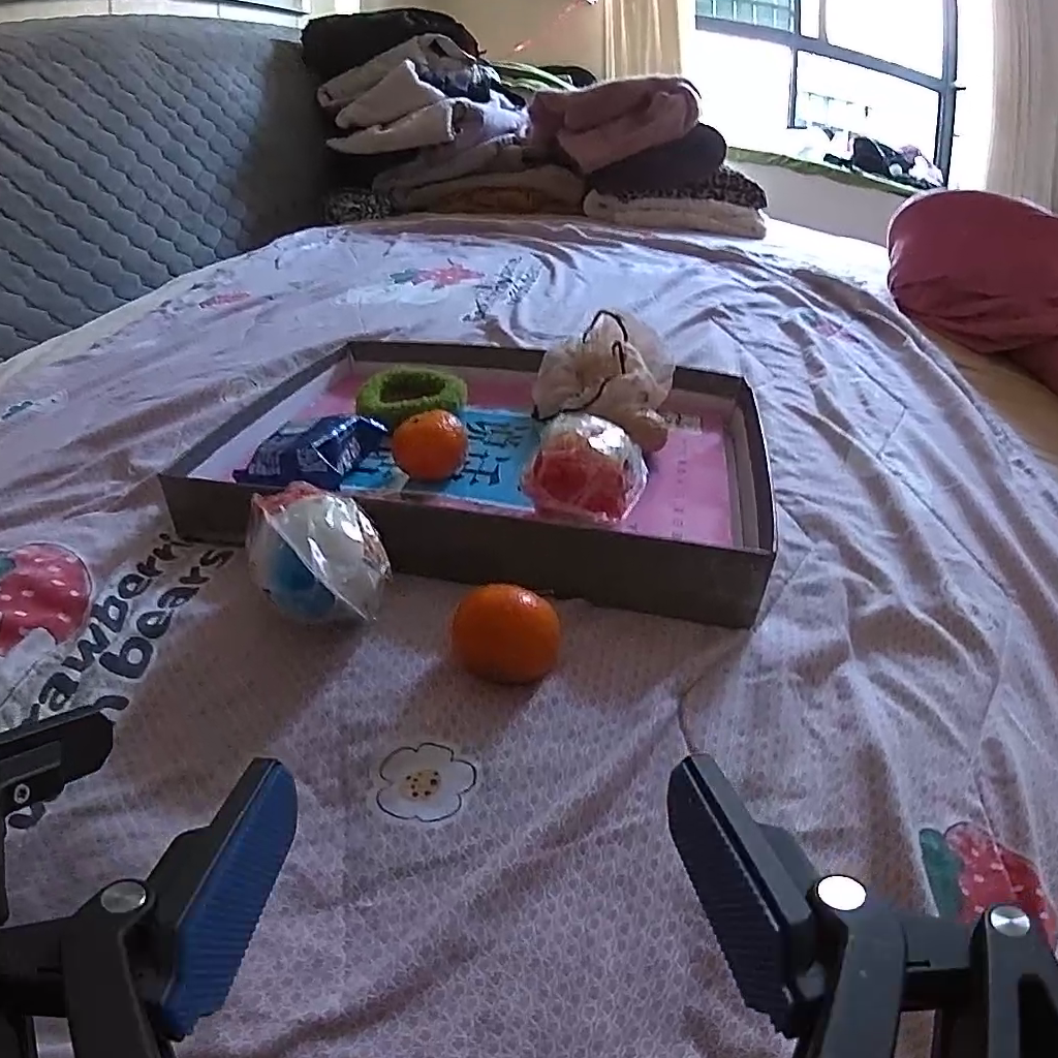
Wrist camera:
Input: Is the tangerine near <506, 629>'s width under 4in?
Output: Yes
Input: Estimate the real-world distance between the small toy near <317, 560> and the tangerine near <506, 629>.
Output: 2.8in
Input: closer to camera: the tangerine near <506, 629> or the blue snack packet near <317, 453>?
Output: The tangerine
